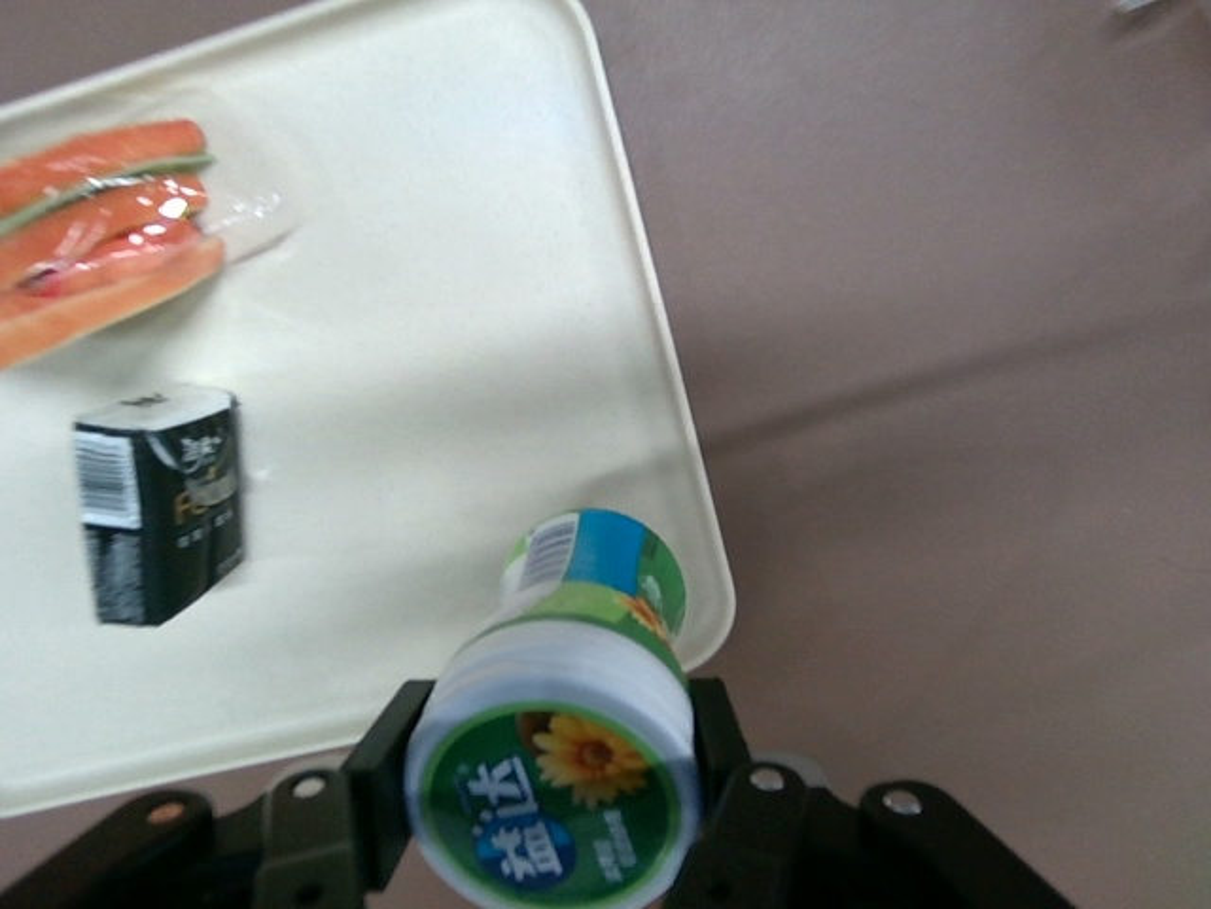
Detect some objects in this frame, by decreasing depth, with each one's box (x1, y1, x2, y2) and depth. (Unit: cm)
1. white tray: [0, 0, 734, 814], 26.9 cm
2. black small box: [74, 386, 244, 625], 23.7 cm

